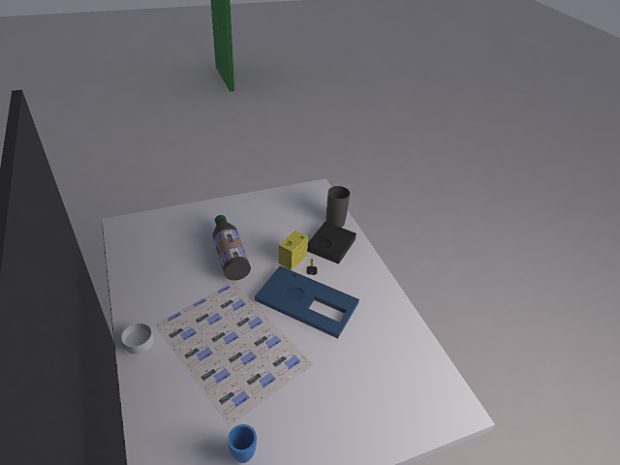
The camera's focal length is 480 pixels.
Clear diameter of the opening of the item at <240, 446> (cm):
4
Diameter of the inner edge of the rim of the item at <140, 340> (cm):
6
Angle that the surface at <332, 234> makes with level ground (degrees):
0
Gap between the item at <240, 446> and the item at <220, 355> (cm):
4
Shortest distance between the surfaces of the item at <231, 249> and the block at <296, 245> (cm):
8
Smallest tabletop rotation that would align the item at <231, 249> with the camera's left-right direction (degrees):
70
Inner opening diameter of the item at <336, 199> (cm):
6
